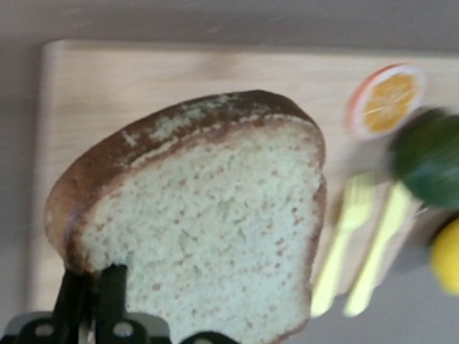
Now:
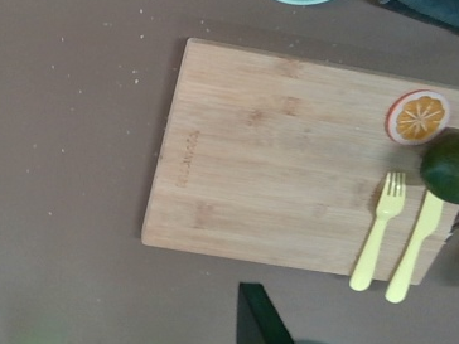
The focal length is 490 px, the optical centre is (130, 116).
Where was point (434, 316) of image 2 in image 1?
[389, 307]
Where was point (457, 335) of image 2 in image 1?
[409, 317]
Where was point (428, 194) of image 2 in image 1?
[393, 191]
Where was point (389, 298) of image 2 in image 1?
[351, 310]
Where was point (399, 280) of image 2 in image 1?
[361, 288]
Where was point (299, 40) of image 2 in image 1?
[227, 20]
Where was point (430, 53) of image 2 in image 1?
[396, 11]
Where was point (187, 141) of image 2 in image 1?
hidden
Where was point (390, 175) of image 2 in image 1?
[355, 181]
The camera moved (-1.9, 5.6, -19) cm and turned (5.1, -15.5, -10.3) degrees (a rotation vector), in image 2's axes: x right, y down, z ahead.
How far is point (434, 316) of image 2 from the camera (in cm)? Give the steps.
In image 1: (389, 307)
Lens distortion: small
Corrected for the turn = (389, 307) rotated by (-5.1, 15.5, 10.3) degrees = (555, 476)
Shift in y = 476 - 316 = 160 px
Pixels from centre = 476 - 116 = 360 px
Depth = (focal length * move down - pixels from centre * move ahead) / shift = (490 * 5.6 - 360 * (-19)) / 160 = (2744 - (-6840)) / 160 = 9584 / 160 = 59.9 cm
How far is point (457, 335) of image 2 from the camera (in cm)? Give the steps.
In image 1: (409, 317)
Lens distortion: small
Corrected for the turn = (409, 317) rotated by (-5.1, 15.5, 10.3) degrees = (583, 498)
Shift in y = 498 - 335 = 163 px
Pixels from centre = 498 - 116 = 382 px
Depth = (focal length * move down - pixels from centre * move ahead) / shift = (490 * 5.6 - 382 * (-19)) / 163 = (2744 - (-7258)) / 163 = 10002 / 163 = 61.4 cm
